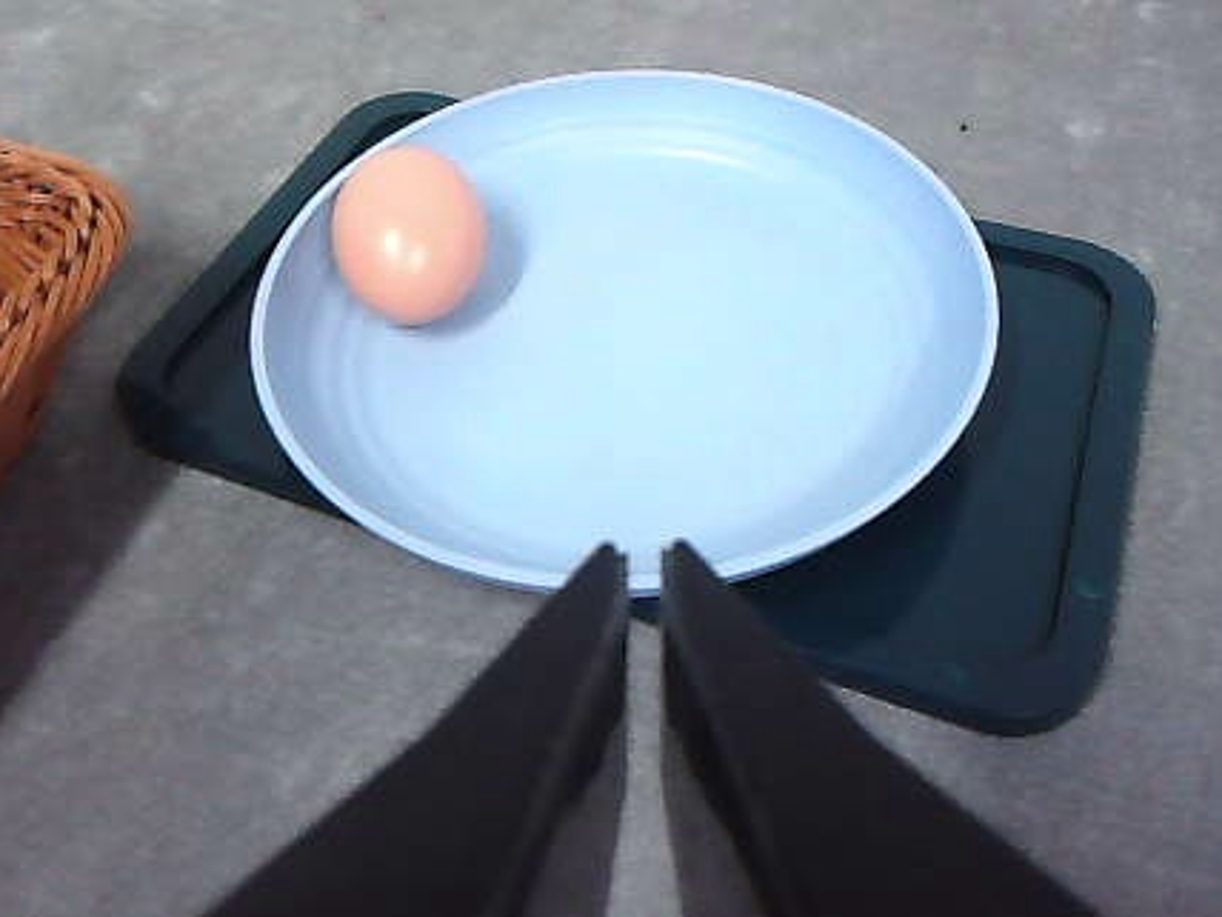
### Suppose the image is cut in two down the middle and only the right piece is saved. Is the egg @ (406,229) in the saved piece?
no

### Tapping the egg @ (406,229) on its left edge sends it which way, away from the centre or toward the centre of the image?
toward the centre

